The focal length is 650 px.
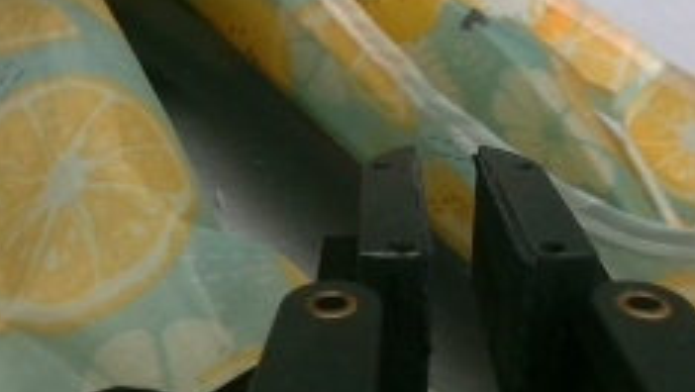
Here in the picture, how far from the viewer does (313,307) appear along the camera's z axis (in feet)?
0.221

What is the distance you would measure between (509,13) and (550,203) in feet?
0.524

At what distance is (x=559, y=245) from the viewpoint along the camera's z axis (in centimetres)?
7.3

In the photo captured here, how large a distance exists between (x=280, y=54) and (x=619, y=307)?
0.433 ft

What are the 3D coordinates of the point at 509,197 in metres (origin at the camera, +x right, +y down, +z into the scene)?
(0.022, 0.000, 0.085)

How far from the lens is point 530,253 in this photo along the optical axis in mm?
73

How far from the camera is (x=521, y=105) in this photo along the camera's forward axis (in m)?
0.159

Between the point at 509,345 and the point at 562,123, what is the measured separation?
9.3 cm

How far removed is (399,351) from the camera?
0.252 ft

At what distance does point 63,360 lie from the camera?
106 mm

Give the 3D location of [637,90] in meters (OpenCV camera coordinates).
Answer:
(0.093, -0.034, 0.200)

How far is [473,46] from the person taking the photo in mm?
163

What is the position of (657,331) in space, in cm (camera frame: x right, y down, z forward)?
(3.0, 1.3, 6.0)

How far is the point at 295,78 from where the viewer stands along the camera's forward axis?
17.7cm

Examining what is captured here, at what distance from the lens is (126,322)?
0.104 meters

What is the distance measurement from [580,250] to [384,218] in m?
0.024
